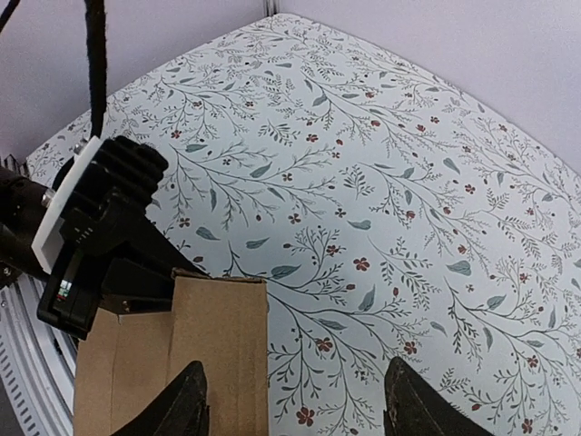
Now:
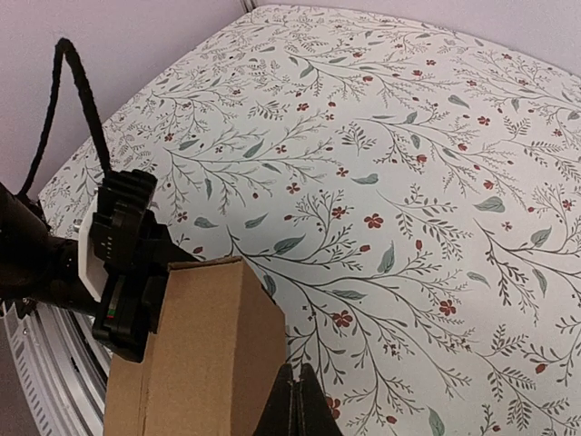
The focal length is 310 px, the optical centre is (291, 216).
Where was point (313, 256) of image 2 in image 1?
[305, 286]
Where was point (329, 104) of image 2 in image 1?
[337, 141]
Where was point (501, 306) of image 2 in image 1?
[453, 353]
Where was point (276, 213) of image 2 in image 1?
[276, 239]
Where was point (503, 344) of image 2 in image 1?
[449, 384]
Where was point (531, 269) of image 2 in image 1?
[482, 327]
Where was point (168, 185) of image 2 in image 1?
[171, 186]
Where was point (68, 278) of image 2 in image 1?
moved
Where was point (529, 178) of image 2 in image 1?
[497, 249]
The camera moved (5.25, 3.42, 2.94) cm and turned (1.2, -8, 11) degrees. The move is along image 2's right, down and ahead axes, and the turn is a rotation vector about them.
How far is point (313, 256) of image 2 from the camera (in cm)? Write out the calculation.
Match in image 1: (305, 286)
Lens distortion: small
Without the rotation = (305, 286) rotated by (-1.2, 8, -11) degrees = (363, 286)
Shift in x = 363 - 313 = 50 px
Pixels from centre = 363 - 291 = 72 px
Depth = (focal length * move right - pixels from centre * move ahead) / shift = (310 * 5.25 - 72 * 2.94) / 50 = (1627.5 - 211.68) / 50 = 1415.82 / 50 = 28.3 cm
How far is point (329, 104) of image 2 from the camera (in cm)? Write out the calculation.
Match in image 1: (337, 141)
Lens distortion: too large to triangulate
Depth ≈ 38.8 cm
